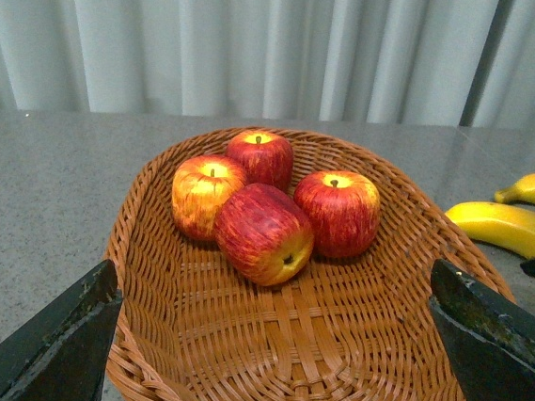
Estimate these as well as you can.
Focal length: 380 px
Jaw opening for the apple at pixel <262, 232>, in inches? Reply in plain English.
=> The apple at pixel <262, 232> has a width of 2.9 inches.
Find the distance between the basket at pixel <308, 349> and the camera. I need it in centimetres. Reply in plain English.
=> From the viewpoint of this photo, the basket at pixel <308, 349> is 23.9 centimetres away.
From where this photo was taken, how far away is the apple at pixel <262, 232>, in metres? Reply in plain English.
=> Along the camera's viewing axis, the apple at pixel <262, 232> is 0.254 metres out.
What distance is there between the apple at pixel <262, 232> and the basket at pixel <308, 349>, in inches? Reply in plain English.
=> The real-world distance between the apple at pixel <262, 232> and the basket at pixel <308, 349> is approximately 3.1 inches.
